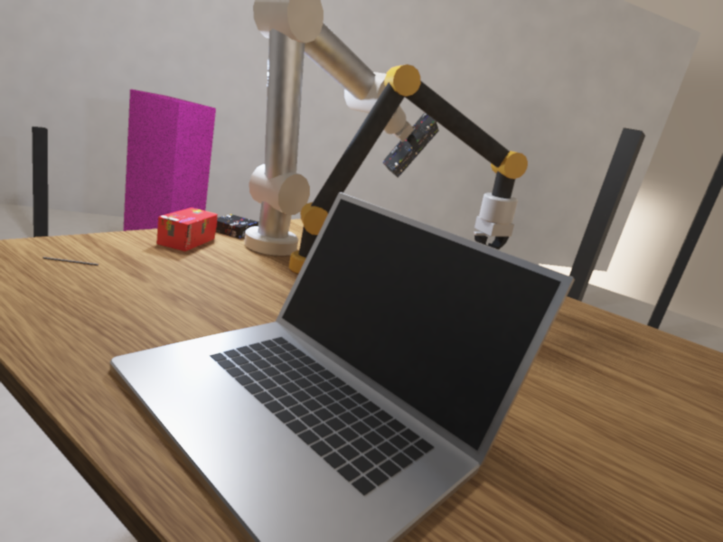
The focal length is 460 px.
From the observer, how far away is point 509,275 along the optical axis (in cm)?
50.9

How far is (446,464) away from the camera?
1.512ft

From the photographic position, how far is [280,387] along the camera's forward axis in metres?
0.524

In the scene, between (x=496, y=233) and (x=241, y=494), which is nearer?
(x=241, y=494)

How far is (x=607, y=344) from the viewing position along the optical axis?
0.917 meters

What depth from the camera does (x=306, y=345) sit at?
2.078 ft

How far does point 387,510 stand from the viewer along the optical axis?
390 millimetres

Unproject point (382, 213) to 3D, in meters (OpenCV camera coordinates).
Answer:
(0.029, -0.079, 0.629)

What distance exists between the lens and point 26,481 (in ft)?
3.849

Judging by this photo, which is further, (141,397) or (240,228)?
(240,228)

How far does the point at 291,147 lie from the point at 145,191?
136.6 cm

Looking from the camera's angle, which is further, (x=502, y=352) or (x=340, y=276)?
(x=340, y=276)

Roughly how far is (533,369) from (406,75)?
561mm

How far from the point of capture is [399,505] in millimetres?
398

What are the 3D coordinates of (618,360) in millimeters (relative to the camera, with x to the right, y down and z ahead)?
(475, 166, 848)

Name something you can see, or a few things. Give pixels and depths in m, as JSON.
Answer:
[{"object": "box", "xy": [234, 226], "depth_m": 1.067}, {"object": "laptop", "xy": [355, 381], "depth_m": 0.572}]

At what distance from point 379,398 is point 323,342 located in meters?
0.120

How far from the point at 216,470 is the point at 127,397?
148mm
